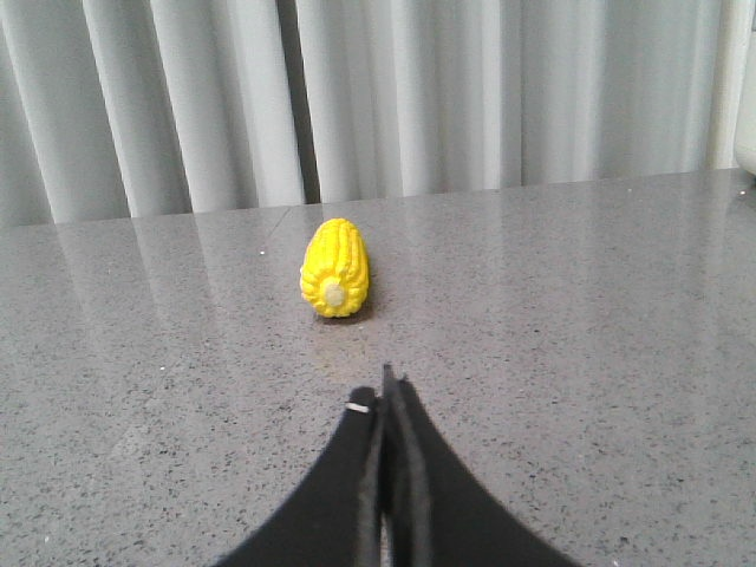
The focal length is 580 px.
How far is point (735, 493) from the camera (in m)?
0.23
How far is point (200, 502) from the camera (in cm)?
25.6
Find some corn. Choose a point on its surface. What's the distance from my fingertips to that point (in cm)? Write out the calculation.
Where the fingertips would meet: at (389, 429), depth ≈ 11.7 cm
Corn: at (337, 267), depth ≈ 40.6 cm
Forward = object depth - fingertip depth = 40.6 - 11.7 = 28.9 cm
Right of the fingertips ≈ -2.9 cm
Down from the fingertips ≈ -3.4 cm
Total distance = √(forward² + right² + down²) = √(28.9² + (-2.9)² + (-3.4)²) = 29.2 cm
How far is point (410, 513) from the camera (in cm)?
7.2
